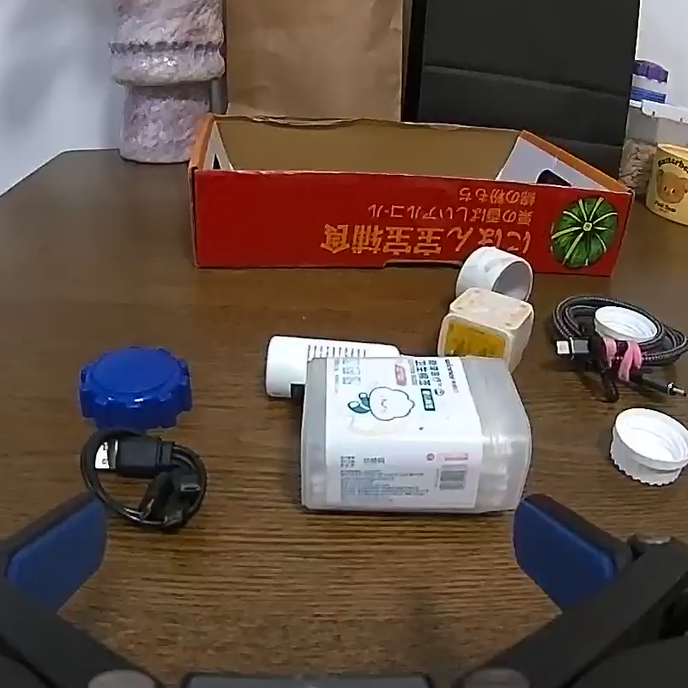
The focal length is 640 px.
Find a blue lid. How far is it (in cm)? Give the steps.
Position in the image: (135, 381)
Opposite edges: (78, 389), (191, 389)
Size in pixels = 191 - 78 = 113 px
Actual size ≈ 5.1 cm
Distance = focal length × actual size / size in pixels = 640 × 5.1 / 113 = 28.9 cm
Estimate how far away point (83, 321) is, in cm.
35.9
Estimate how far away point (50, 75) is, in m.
0.73
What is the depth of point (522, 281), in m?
0.37
